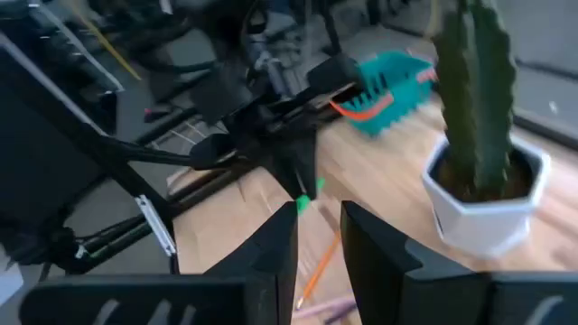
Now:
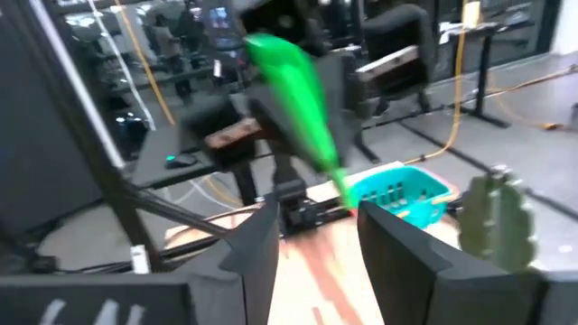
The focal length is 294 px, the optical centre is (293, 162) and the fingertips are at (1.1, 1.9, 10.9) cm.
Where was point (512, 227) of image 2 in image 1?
[491, 58]
